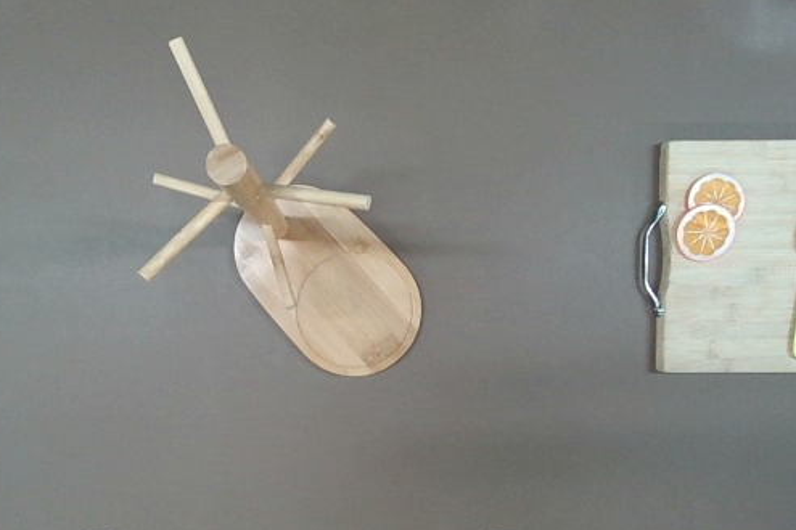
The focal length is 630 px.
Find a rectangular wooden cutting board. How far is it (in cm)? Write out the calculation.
Position in the image: (730, 305)
Endpoints: (753, 142), (753, 371)
Size in pixels = 371 − 142 = 229 px
Actual size ≈ 23.6 cm
Distance = focal length × actual size / size in pixels = 630 × 23.6 / 229 = 64.9 cm
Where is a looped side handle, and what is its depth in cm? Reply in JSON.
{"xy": [660, 214], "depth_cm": 64.0}
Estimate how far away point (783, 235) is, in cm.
63.5
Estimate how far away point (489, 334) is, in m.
0.655
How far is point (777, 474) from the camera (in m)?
0.663
